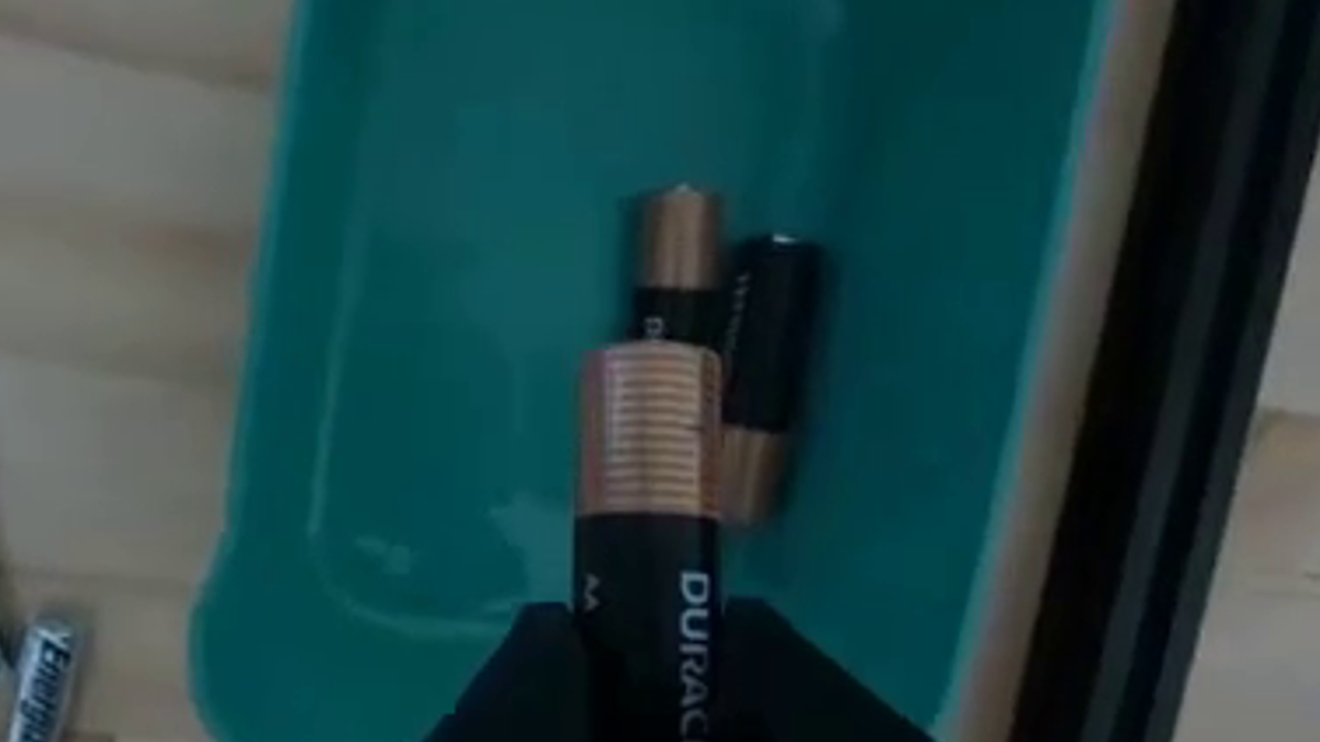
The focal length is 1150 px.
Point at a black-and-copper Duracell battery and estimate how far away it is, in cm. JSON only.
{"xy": [645, 523], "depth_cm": 10.1}
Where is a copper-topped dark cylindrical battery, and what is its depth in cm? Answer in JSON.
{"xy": [677, 225], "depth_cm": 19.0}
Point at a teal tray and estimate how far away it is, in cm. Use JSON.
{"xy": [758, 8], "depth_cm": 19.6}
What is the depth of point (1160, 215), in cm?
21.1
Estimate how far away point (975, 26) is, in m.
0.170
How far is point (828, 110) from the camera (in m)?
0.199
